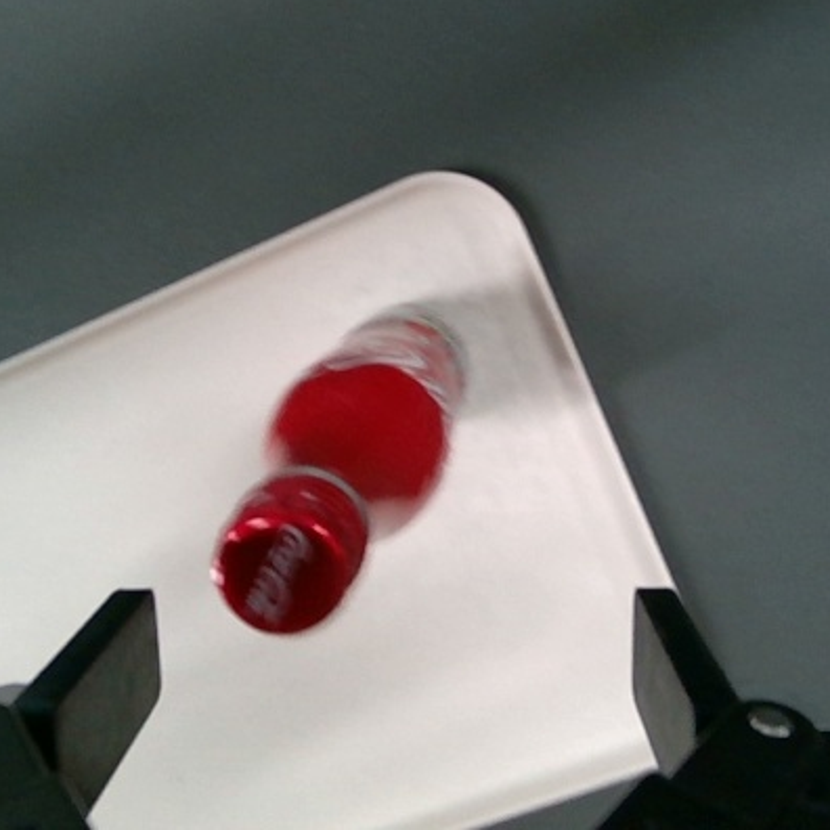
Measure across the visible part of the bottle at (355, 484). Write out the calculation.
True size ≈ 4.6 cm
Edges: (273, 415), (401, 523)
Size in the image = √((401 - 273)² + (523 - 415)²) = 167 px
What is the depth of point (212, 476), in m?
0.342
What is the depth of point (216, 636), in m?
0.352
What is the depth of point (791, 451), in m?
0.328
